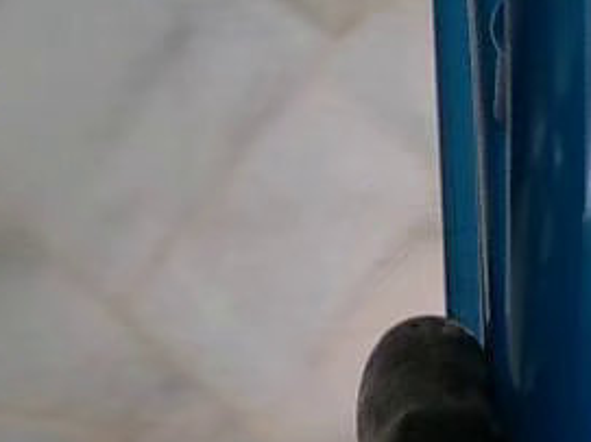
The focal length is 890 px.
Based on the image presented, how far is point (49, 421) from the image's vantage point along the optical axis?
68.4cm

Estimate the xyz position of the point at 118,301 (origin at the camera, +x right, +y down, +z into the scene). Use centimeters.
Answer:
(-13.8, 6.4, 71.0)

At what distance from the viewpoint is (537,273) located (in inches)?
2.41

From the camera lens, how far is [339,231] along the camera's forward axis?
724 mm

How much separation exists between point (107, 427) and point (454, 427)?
650 millimetres

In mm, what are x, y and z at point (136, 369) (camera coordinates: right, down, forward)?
(-123, 116, 695)

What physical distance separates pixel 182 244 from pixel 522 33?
668 millimetres

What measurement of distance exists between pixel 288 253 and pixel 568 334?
2.166 feet

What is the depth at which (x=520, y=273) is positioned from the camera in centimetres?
6.2

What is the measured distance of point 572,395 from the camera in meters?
0.060

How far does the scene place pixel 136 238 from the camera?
72.5cm

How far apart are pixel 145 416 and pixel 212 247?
14.4cm

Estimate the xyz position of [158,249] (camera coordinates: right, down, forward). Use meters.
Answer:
(-0.109, 0.024, 0.723)

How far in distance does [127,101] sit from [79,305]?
0.179 m

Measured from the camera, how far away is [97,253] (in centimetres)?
72.2

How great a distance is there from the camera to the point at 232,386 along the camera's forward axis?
69.0 cm

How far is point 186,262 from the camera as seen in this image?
0.719 metres

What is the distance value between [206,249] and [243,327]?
0.071m
